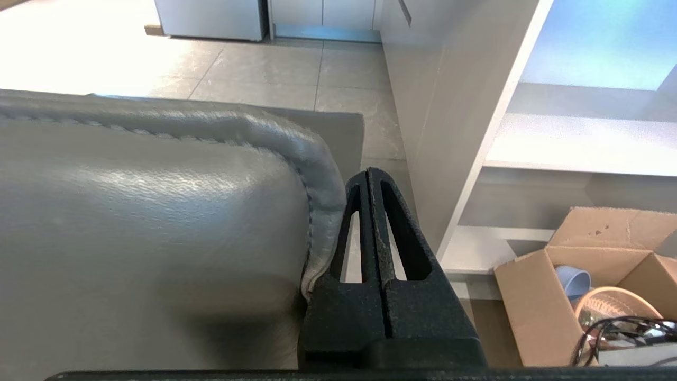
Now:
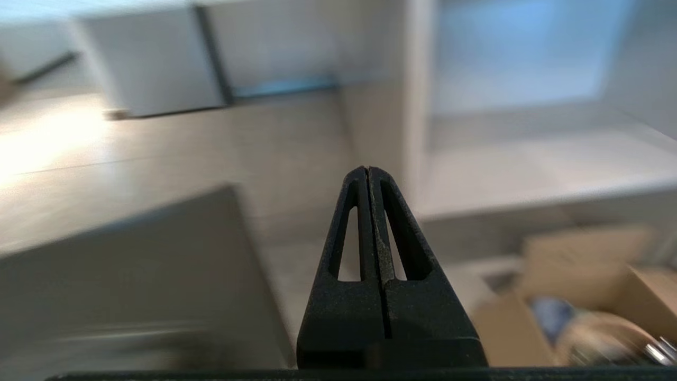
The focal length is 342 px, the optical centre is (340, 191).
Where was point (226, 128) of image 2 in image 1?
[264, 64]
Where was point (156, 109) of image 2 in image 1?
[193, 32]
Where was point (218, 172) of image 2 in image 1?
[255, 105]
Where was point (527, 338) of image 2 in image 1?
[550, 292]
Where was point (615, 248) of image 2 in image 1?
[644, 231]
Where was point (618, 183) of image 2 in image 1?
[672, 168]
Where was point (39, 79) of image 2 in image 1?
out of view
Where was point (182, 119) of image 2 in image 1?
[218, 47]
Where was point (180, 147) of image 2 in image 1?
[216, 73]
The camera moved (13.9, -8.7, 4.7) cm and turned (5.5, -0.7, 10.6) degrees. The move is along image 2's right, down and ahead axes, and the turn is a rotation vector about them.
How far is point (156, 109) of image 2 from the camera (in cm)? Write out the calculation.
Match in image 1: (193, 32)
Lens distortion: small
Without the rotation = (193, 32) rotated by (-5.5, 0.7, -10.6) degrees = (180, 99)
Disparity in x = 180 - 156 = 24 px
Pixels from centre = 180 - 340 = -160 px
Depth = (focal length * move right - pixels from centre * move ahead) / disparity = (342 * 13.9 - (-160) * 4.7) / 24 = (4753.8 - (-752)) / 24 = 5505.8 / 24 = 229.4 cm
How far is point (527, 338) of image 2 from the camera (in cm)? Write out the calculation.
Match in image 1: (550, 292)
Lens distortion: small
Without the rotation = (550, 292) rotated by (-5.5, 0.7, -10.6) degrees = (581, 287)
Disparity in x = 581 - 527 = 54 px
Pixels from centre = 581 - 340 = 241 px
Depth = (focal length * move right - pixels from centre * move ahead) / disparity = (342 * 13.9 - 241 * 4.7) / 54 = (4753.8 - 1132.7) / 54 = 3621.1 / 54 = 67.1 cm
